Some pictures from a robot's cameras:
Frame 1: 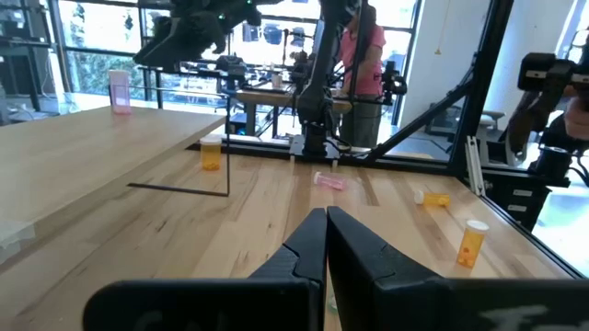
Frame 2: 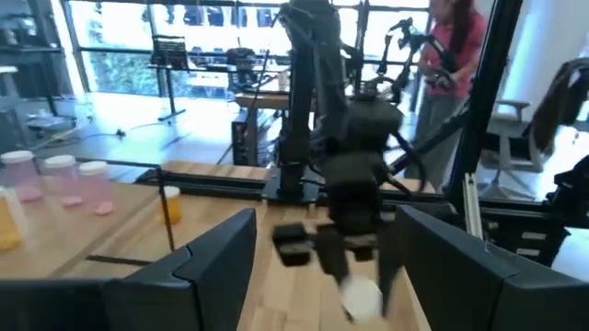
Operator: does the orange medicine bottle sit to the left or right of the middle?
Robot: left
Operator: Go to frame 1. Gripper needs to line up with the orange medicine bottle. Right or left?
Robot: right
